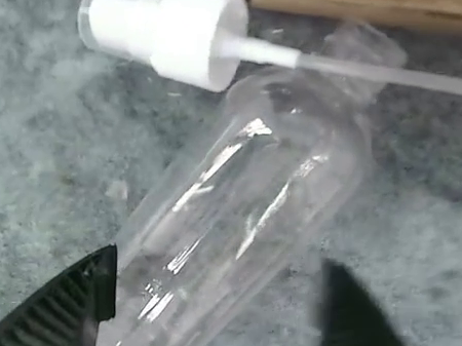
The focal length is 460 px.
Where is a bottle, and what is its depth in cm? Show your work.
Position in the image: (249, 192)
Edge pixels: (167, 169), (287, 264)
Span in the image = sqrt((287 - 167)**2 + (264 - 169)**2) = 153 px
Actual span ~ 5.2 cm
Depth = focal length * actual span / span in the image = 460 * 5.2 / 153 = 15.6 cm
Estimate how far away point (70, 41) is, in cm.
14.9
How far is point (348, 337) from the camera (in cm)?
9.5
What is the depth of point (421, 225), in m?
0.147
